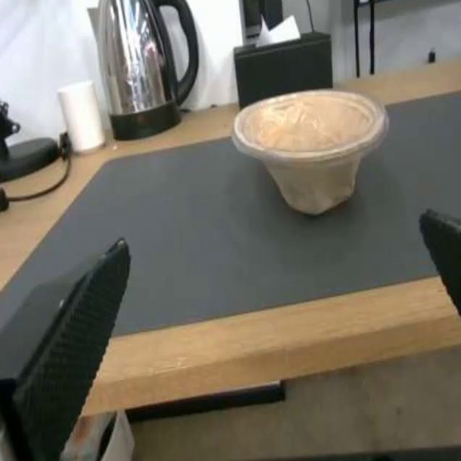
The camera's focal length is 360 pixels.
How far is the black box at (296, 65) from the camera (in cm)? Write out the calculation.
Actual size ~ 19.6 cm
Edge pixels: (236, 78), (331, 59)
Size in the image = sqrt((331 - 236)**2 + (78 - 59)**2) = 97 px
Depth = focal length * actual size / size in the image = 360 * 19.6 / 97 = 72.7 cm
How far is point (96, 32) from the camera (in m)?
0.708
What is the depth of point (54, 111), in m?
0.848
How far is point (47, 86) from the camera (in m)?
0.831
